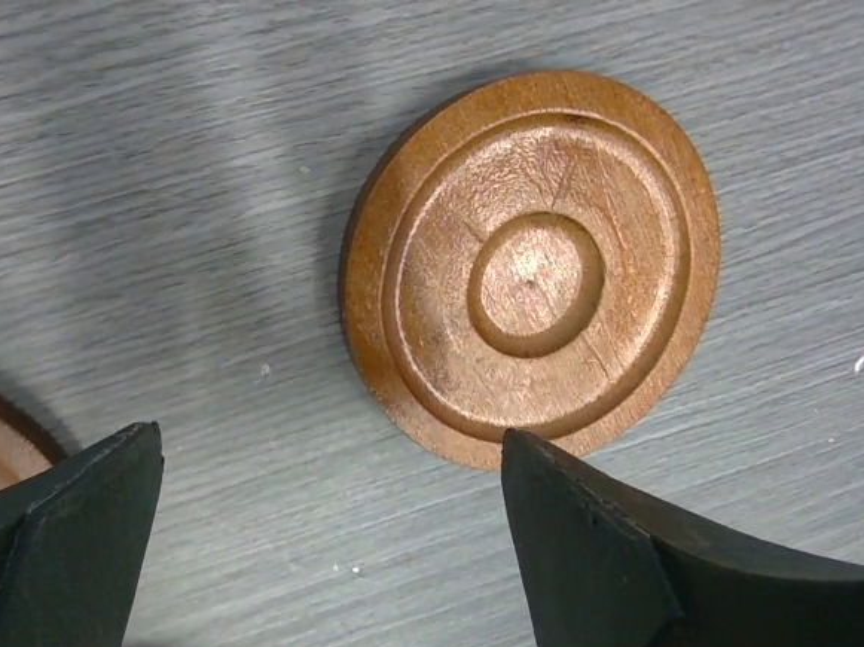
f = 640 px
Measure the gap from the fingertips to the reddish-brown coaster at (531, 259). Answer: Approximately 7.8 cm
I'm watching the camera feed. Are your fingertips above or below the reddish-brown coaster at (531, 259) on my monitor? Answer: Below
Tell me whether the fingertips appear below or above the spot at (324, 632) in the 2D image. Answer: Above
